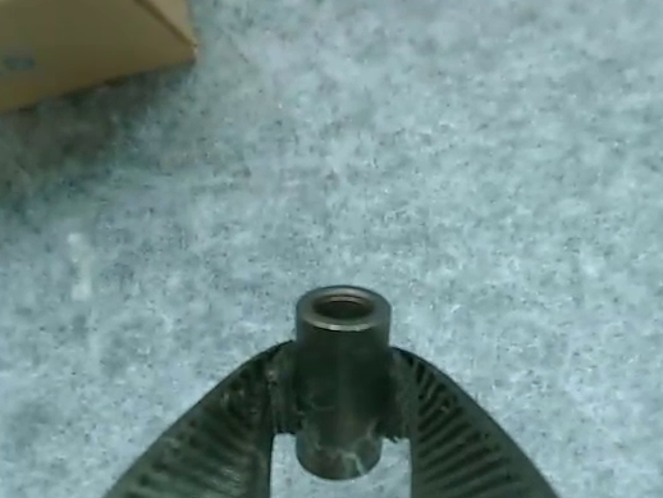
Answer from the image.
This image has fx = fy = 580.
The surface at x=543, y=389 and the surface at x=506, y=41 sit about 94 millimeters from each other.
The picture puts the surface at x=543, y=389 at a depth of 149 millimeters.
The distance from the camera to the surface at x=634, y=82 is 148 millimeters.
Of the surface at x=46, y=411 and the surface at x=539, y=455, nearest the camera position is the surface at x=539, y=455.
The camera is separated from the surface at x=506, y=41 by 155 millimeters.
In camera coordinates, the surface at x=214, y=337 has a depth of 166 millimeters.
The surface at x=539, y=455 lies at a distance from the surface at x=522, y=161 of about 78 millimeters.
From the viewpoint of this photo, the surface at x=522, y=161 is 152 millimeters away.
